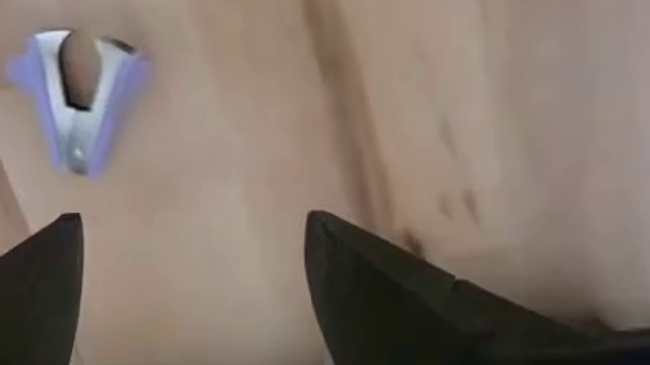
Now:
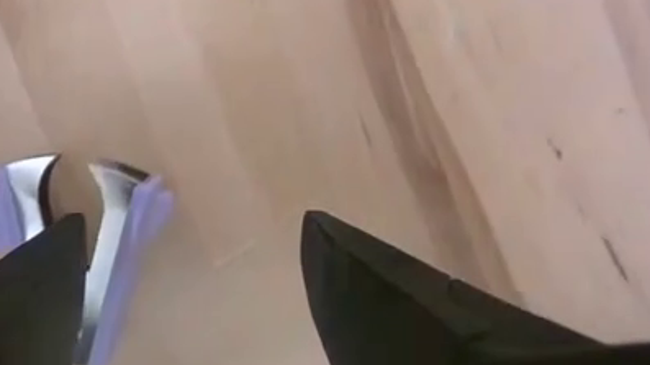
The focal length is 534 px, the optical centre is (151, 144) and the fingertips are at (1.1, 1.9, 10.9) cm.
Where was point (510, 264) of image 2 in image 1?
[377, 134]
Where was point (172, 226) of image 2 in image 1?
[148, 82]
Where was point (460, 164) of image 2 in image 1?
[354, 57]
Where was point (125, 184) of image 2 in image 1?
[117, 54]
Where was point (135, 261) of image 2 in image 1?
[121, 108]
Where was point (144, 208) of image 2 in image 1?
[129, 71]
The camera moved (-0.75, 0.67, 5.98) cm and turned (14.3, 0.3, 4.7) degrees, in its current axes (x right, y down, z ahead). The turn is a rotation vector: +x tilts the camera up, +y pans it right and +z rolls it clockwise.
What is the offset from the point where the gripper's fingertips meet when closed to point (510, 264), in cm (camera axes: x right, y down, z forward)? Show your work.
Match in image 1: (377, 134)
Lens distortion: small
Without the rotation = (377, 134) rotated by (-14.3, -0.3, -4.7) degrees = (383, 250)
Parallax in x = 383 - 510 = -127 px
Pixels from centre = 383 - 151 = 232 px
Depth = (focal length * move right - pixels from centre * move ahead) / parallax = (534 * (-0.75) - 232 * 5.98) / (-127) = (-400.5 - 1387.36) / (-127) = -1787.86 / (-127) = 14.1 cm
Right of the camera = (x - centre x) * depth / focal length = (510 - 151) * 14.1 / 534 = 9.5 cm
Down from the camera = (y - centre y) * depth / focal length = (264 - 144) * 14.1 / 534 = 3.2 cm
From the fingertips = (right, down, depth) - fingertips = (9.5, 3.2, 14.1) - (1.1, 1.9, 10.9) = (8.4, 1.3, 3.2) cm
Between the fingers? no
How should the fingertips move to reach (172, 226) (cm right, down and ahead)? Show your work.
Match in image 1: (148, 82)
Lens distortion: small
Without the rotation = (148, 82) rotated by (-14.3, -0.3, -4.7) degrees = (146, 216)
Parallax in x = 146 - 172 = -26 px
Pixels from centre = 146 - 151 = -5 px
Depth = (focal length * move right - pixels from centre * move ahead) / parallax = (534 * (-0.75) - (-5) * 5.98) / (-26) = (-400.5 - (-29.9)) / (-26) = -370.6 / (-26) = 14.3 cm
Right of the camera = (x - centre x) * depth / focal length = (172 - 151) * 14.3 / 534 = 0.6 cm
Down from the camera = (y - centre y) * depth / focal length = (226 - 144) * 14.3 / 534 = 2.2 cm
From the fingertips = (right, down, depth) - fingertips = (0.6, 2.2, 14.3) - (1.1, 1.9, 10.9) = (-0.5, 0.3, 3.4) cm
Between the fingers? no
